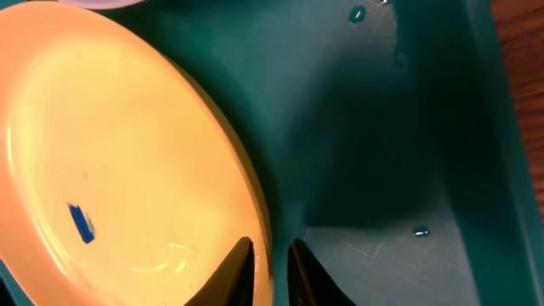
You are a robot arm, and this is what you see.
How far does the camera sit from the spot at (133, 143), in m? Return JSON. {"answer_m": 0.120}
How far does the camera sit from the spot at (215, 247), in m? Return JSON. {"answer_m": 0.118}
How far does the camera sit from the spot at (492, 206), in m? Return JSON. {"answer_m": 0.082}
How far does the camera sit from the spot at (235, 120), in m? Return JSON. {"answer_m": 0.106}
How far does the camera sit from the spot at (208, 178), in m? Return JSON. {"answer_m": 0.110}
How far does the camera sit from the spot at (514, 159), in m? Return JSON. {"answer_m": 0.077}
